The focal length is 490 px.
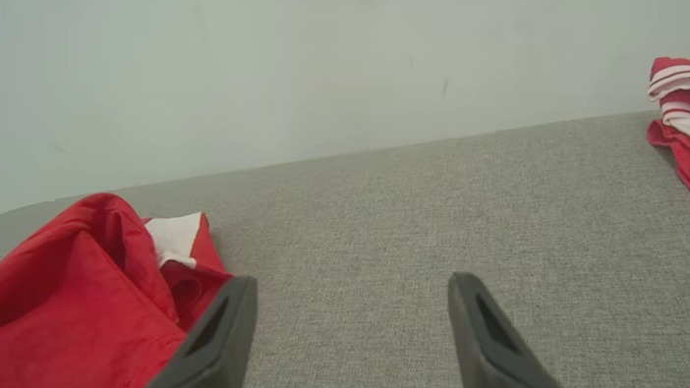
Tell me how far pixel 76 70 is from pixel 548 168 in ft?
1.932

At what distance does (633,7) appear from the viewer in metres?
0.443

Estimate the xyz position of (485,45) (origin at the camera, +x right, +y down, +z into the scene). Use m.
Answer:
(0.142, -0.150, 0.495)

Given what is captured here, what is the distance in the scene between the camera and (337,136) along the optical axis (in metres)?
0.583

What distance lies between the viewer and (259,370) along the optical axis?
21.1 cm

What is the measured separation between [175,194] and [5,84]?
41.3cm

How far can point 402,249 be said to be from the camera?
0.257m

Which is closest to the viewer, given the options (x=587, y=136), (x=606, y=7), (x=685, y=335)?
(x=685, y=335)

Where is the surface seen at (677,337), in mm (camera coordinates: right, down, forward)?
(124, 53, 168)

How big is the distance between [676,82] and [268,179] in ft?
0.972

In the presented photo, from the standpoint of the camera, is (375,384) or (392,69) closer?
(375,384)

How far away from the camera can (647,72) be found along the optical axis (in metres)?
0.466

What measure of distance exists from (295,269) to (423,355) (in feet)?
0.323

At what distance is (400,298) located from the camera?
0.225 metres

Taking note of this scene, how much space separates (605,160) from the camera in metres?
0.288

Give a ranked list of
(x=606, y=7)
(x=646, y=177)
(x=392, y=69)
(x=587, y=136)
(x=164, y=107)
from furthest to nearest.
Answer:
(x=164, y=107) → (x=392, y=69) → (x=606, y=7) → (x=587, y=136) → (x=646, y=177)

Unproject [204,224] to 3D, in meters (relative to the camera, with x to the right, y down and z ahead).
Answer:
(-0.086, 0.019, 0.300)

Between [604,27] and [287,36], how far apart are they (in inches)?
12.59

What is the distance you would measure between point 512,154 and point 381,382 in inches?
8.09

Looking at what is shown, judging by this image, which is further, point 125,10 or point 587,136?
point 125,10

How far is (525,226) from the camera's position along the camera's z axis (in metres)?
0.248

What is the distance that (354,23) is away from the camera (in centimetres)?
51.7
